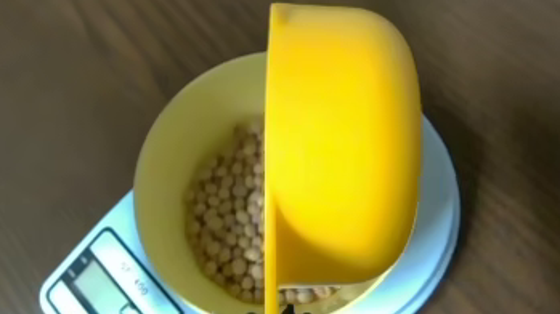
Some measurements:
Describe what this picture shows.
A bright yellow cup-like container is tipped on its side above a pale yellow bowl of small round beige beans, which sits on a light-coloured digital scale on a dark wooden surface.

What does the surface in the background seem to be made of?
It seems to be made of dark brown wood.

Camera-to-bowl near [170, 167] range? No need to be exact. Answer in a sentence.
The bowl near [170, 167] sits 25 centimeters from the camera.

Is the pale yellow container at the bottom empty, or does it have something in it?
It has something in it, as many small round beige pieces can be seen inside.

